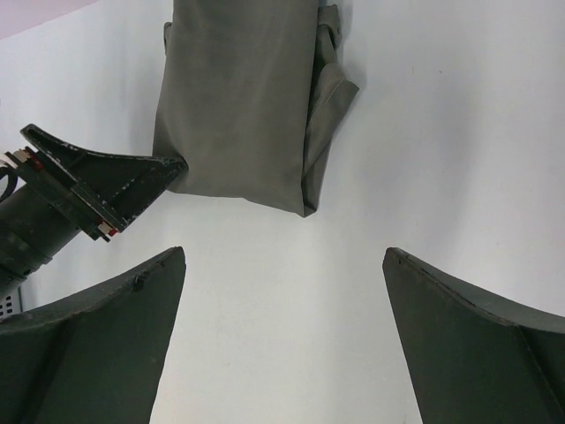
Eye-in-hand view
Operator: Should the end effector go left or right so it's aligned with the grey cloth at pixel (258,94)?
Robot: left
Operator: How far ahead along the tool axis is the grey cloth from the TCP? No need to be exact.
Robot: about 7 in
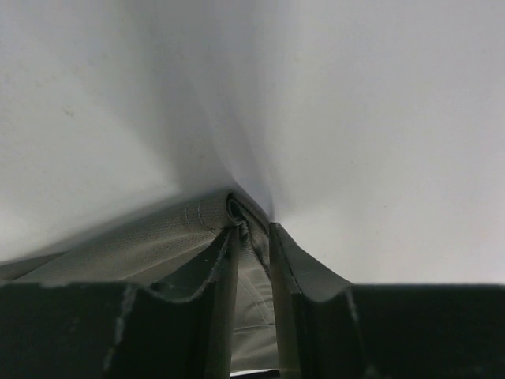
Operator: Should the end effector go left or right so it's aligned with the grey cloth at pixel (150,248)?
Robot: left
